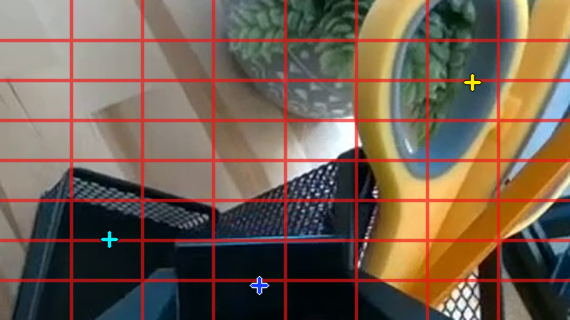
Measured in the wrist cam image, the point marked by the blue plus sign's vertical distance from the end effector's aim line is 4 millimetres up.
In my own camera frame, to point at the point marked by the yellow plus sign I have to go up.
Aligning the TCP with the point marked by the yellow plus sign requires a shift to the right.
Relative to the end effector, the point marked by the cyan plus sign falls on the left.
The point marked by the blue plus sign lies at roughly 102 millimetres from the camera.
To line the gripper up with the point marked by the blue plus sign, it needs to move 2 millimetres to the left.
